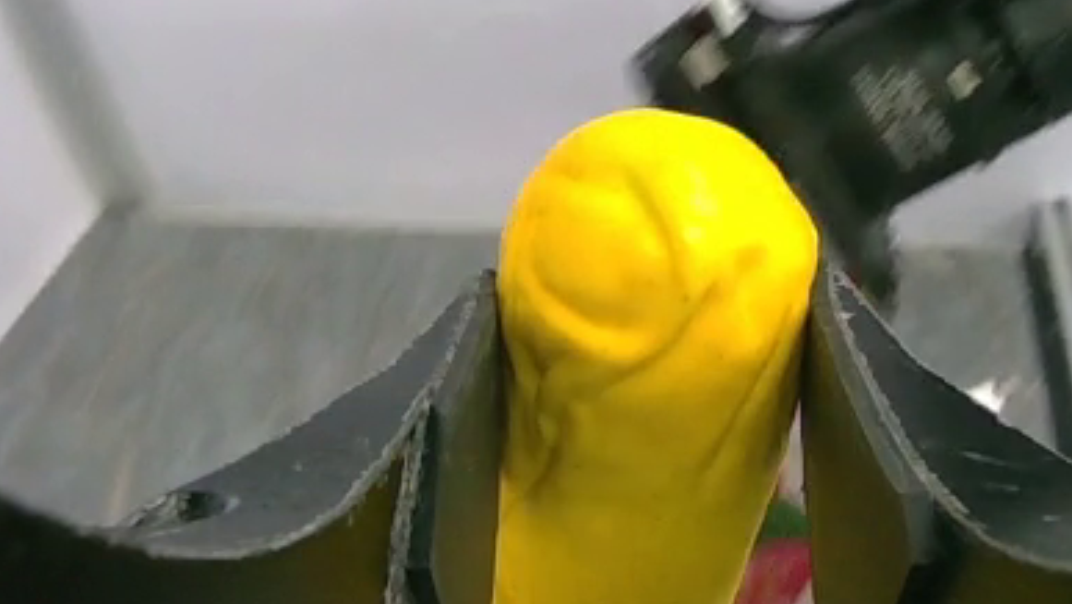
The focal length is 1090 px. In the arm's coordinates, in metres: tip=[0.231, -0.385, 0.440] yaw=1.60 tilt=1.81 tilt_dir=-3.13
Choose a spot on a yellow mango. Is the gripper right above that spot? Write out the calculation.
Yellow mango: pixel (660, 245)
Going straight down, the gripper lands at: (660, 300)
Gap right in the image ≈ 0.003 m
Gap up in the image ≈ -0.016 m (measured in the arm's xy plane; from this camera angle, the point appears above the landing spot)
Image right, in the arm's axes = (cos(yaw), sin(yaw)) = (cos(1.60), sin(1.60)) = (-0.029, 1.000)
Image up, in the arm's axes = (-sin(yaw), cos(yaw)) = (-1.000, -0.029)
Move = gap right × image right + gap up × image up = 0.003 × (-0.029, 1.000) + (-0.016) × (-1.000, -0.029) = (0.016, 0.003) m
Target = tip + move = (0.231, -0.385) + (0.016, 0.003) = (0.247, -0.382) m
Distance to move = √(0.016² + 0.003²) = 0.016 m
Lined up (within 0.02 m)? 0.016 < 0.02, so yes
